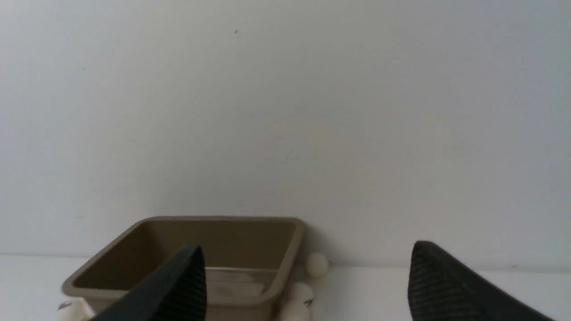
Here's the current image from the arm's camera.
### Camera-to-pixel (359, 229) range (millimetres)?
673 millimeters

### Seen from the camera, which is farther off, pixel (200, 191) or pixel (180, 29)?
pixel (200, 191)

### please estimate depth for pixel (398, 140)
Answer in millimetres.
611 millimeters

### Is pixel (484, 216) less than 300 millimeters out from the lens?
no

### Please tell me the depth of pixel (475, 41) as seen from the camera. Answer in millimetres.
544 millimeters

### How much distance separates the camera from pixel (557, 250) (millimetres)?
623 millimeters

